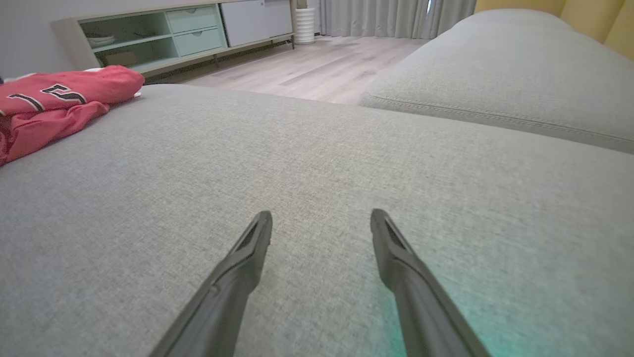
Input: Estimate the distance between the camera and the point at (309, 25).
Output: Approximately 2.81 m
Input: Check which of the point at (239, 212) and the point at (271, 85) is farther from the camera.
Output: The point at (271, 85)
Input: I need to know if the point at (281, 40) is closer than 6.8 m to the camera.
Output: Yes
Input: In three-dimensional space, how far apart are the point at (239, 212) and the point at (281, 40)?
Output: Approximately 3.38 m
